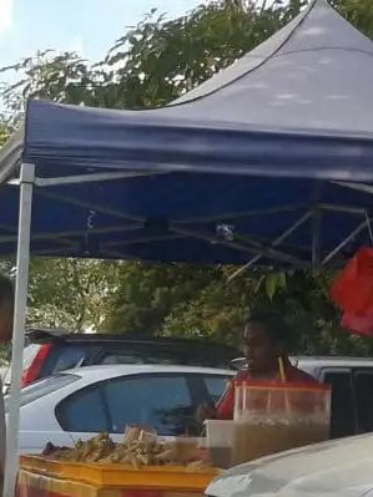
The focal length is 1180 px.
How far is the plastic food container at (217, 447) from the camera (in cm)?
479.7
